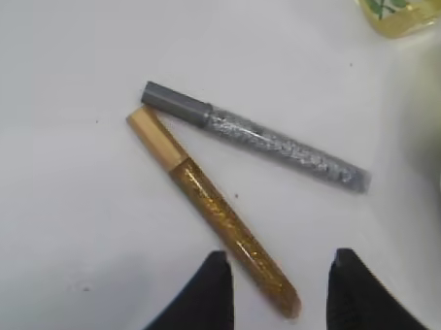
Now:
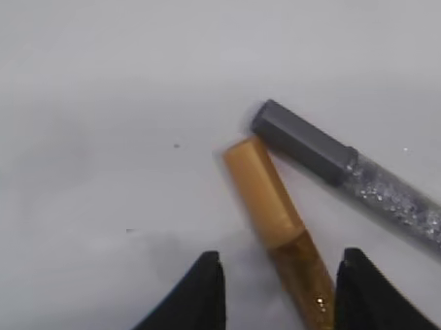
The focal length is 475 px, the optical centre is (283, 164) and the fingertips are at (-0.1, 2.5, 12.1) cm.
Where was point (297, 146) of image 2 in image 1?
[171, 105]
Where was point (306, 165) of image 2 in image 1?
[180, 117]
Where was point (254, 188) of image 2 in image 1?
[150, 135]
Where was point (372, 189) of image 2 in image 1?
[225, 125]
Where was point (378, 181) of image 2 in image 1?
[228, 120]
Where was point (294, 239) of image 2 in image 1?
[182, 163]
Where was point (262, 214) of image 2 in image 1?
[159, 151]
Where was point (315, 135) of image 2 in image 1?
[182, 98]
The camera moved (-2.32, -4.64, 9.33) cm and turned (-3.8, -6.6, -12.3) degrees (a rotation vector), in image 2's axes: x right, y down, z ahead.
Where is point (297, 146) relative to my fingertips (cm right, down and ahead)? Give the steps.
In image 1: (171, 105)
Lens distortion: small
Corrected for the turn = (171, 105) rotated by (3.8, 6.6, 12.3) degrees = (244, 58)
Disparity in y = 58 − 146 = -88 px
Pixels from centre = 58 − 164 = -106 px
Depth = (focal length × move down − pixels from centre × move ahead) / disparity = (475 × (-4.64) − (-106) × 9.33) / (-88) = (-2204 − (-988.98)) / (-88) = -1215.02 / (-88) = 13.8 cm
Right of the camera = (x − centre x) × depth / focal length = (297 − 283) × 13.8 / 475 = 0.4 cm
Down from the camera = (y − centre y) × depth / focal length = (146 − 164) × 13.8 / 475 = -0.5 cm
From the fingertips = (right, down, depth) − fingertips = (0.4, -0.5, 13.8) − (-0.1, 2.5, 12.1) = (0.5, -3.0, 1.7) cm
Between the fingers? no
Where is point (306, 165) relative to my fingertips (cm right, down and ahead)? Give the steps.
In image 1: (180, 117)
Lens distortion: small
Corrected for the turn = (180, 117) rotated by (3.8, 6.6, 12.3) degrees = (251, 71)
Disparity in y = 71 − 165 = -94 px
Pixels from centre = 71 − 164 = -93 px
Depth = (focal length × move down − pixels from centre × move ahead) / disparity = (475 × (-4.64) − (-93) × 9.33) / (-94) = (-2204 − (-867.69)) / (-94) = -1336.31 / (-94) = 14.2 cm
Right of the camera = (x − centre x) × depth / focal length = (306 − 283) × 14.2 / 475 = 0.7 cm
Down from the camera = (y − centre y) × depth / focal length = (165 − 164) × 14.2 / 475 = 0.0 cm
From the fingertips = (right, down, depth) − fingertips = (0.7, 0.0, 14.2) − (-0.1, 2.5, 12.1) = (0.8, -2.5, 2.1) cm
Between the fingers? no
